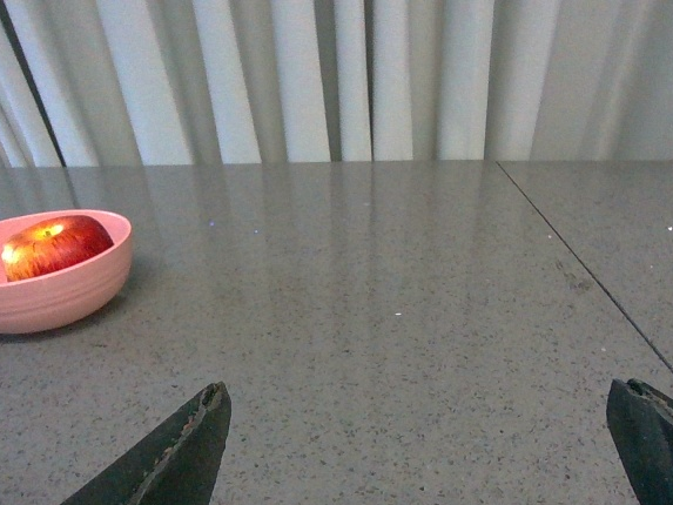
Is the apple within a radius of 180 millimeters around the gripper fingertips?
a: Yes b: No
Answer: b
